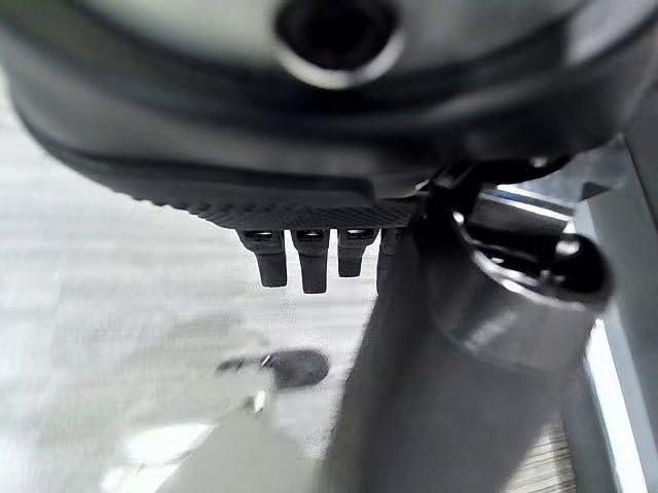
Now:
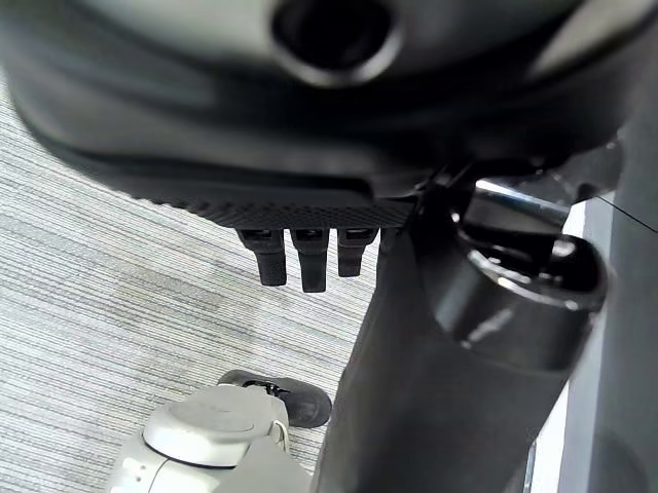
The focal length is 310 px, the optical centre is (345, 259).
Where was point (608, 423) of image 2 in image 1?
[632, 254]
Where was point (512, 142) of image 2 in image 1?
on the gripper
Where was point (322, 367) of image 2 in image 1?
hidden
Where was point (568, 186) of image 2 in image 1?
on the gripper
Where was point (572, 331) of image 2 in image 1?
on the gripper
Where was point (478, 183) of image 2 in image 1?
moved
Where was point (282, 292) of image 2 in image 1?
hidden
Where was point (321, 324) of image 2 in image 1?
hidden
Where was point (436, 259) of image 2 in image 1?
on the gripper
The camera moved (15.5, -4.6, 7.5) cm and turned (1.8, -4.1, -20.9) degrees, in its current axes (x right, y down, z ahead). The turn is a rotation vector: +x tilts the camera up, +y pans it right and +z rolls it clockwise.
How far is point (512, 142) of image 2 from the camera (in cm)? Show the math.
Match in image 1: it moves with the camera, so can't triangulate
Estimated depth: about 5.5 cm
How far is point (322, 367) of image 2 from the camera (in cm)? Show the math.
Match in image 1: hidden, so can't triangulate
Estimated depth: about 55.5 cm
